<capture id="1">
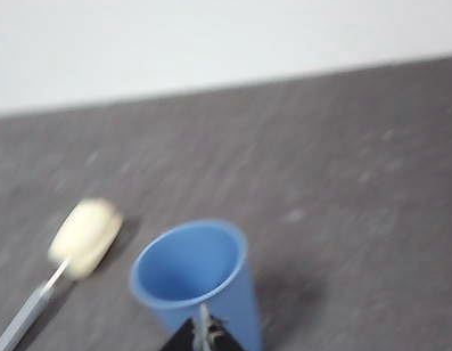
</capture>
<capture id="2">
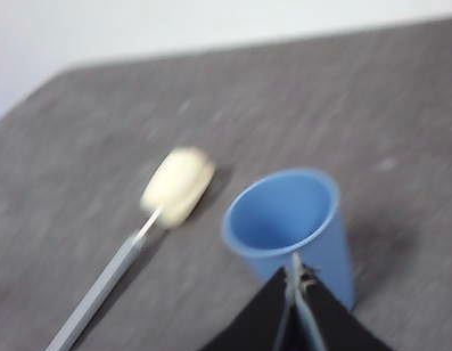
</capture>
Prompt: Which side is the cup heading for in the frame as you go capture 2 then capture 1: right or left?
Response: left

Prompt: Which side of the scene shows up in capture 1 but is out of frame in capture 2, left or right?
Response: right

